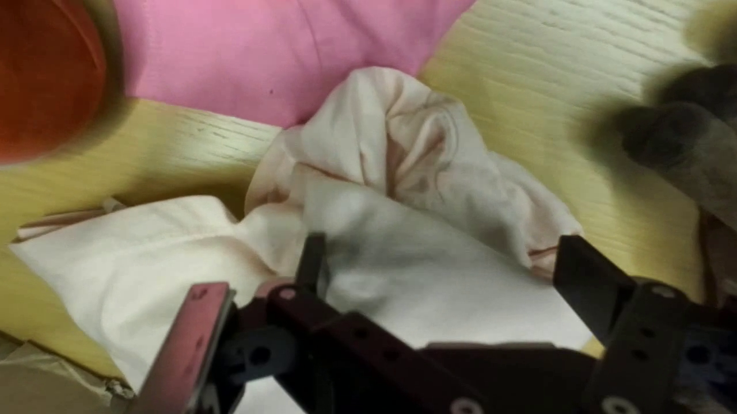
Tell me how far into the scene point [105, 113] sits, measured from the camera. Report lengths in cm.
18.6 cm, roughly.
i need the depth for the crumpled pale pink cloth @ [397, 178]
Report lengths in cm.
Depth: 16.6 cm.
Is distance camera to point [439, 46] smaller than 10 cm? Yes or no?
no
How far is it from the crumpled pale pink cloth @ [397, 178] over to point [230, 250]? Report lengths in cm.
I'd say 7.5 cm.
Please compute the straight-line distance between point [489, 37] and point [471, 249]. Report lengths in cm.
Somewhere around 9.7 cm.
Checking: how far is point [605, 102] from my camera right now? Report lengths in cm.
It's 19.7 cm away.
Point [489, 37] closer than 30 cm to the lens? Yes or no?
yes
How far apart, point to point, are point [605, 102] and point [439, 46]? Report lengths in cm.
That's roughly 8.3 cm.
